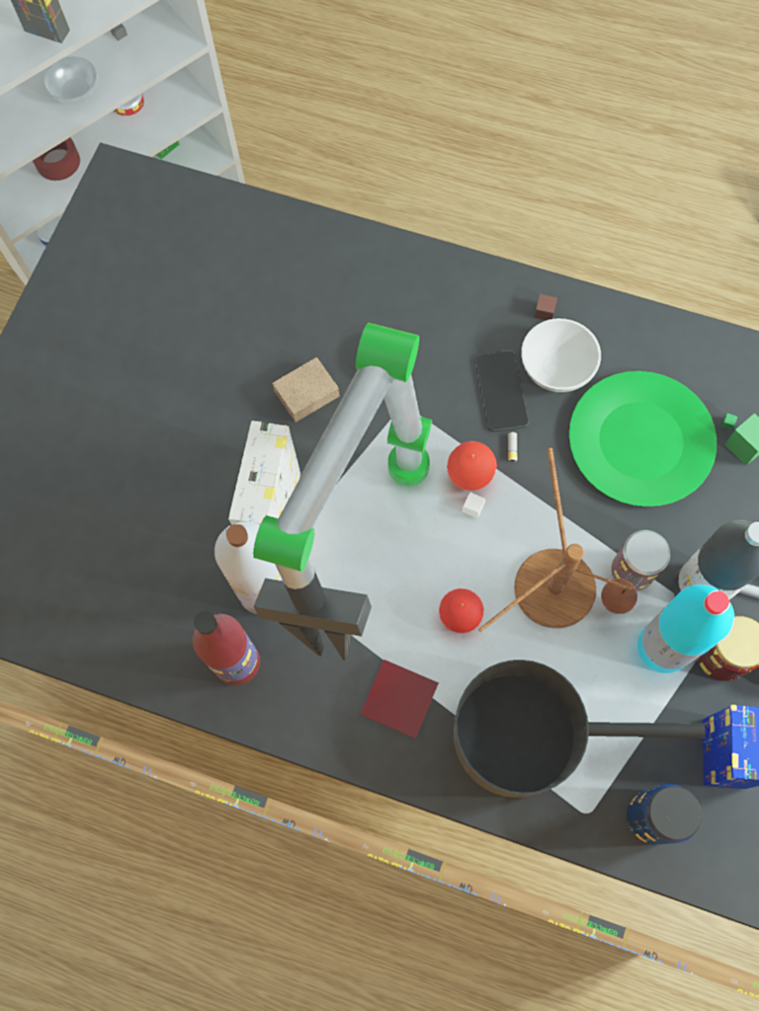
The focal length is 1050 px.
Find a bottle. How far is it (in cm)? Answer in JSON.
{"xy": [686, 629], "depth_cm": 148.1}
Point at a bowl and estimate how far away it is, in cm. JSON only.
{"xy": [560, 354], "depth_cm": 189.2}
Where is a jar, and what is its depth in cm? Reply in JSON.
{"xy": [733, 652], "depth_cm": 160.2}
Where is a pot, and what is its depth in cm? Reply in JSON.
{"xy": [534, 729], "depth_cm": 167.6}
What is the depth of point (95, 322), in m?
1.94
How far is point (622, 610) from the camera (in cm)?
164.4
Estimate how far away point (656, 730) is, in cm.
154.6
